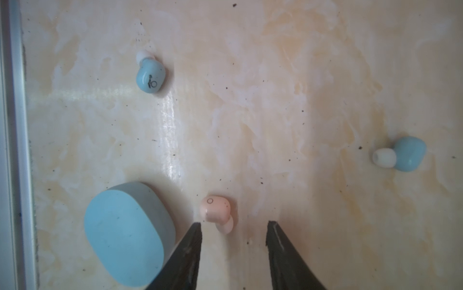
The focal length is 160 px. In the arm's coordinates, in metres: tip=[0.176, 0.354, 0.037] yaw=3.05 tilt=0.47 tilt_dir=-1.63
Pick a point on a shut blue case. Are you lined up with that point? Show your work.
Shut blue case: pixel (127, 233)
Where the gripper would land: (234, 214)
Gap right in the image ≈ -0.063 m
Gap up in the image ≈ -0.002 m
Image right, in the arm's axes = (cos(yaw), sin(yaw)) = (cos(3.05), sin(3.05)) = (-0.996, 0.091)
Image up, in the arm's axes = (-sin(yaw), cos(yaw)) = (-0.091, -0.996)
Move = gap right × image right + gap up × image up = -0.063 × (-0.996, 0.091) + (-0.002) × (-0.091, -0.996) = (0.063, -0.004) m
Goal = tip + move = (0.176, 0.354) + (0.063, -0.004) = (0.239, 0.350) m
Length of the move = √(0.063² + (-0.004)²) = 0.063 m
Lined up (within 0.02 m)? 0.063 ≥ 0.02, so no
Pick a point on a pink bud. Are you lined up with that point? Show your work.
Pink bud: pixel (215, 209)
Where the gripper would land: (234, 214)
Gap right in the image ≈ -0.014 m
Gap up in the image ≈ 0.006 m
Image right, in the arm's axes = (cos(yaw), sin(yaw)) = (cos(3.05), sin(3.05)) = (-0.996, 0.091)
Image up, in the arm's axes = (-sin(yaw), cos(yaw)) = (-0.091, -0.996)
Move = gap right × image right + gap up × image up = -0.014 × (-0.996, 0.091) + 0.006 × (-0.091, -0.996) = (0.013, -0.007) m
Goal = tip + move = (0.176, 0.354) + (0.013, -0.007) = (0.189, 0.347) m
Length of the move = √(0.013² + (-0.007)²) = 0.015 m
Lined up (within 0.02 m)? 0.015 < 0.02, so yes
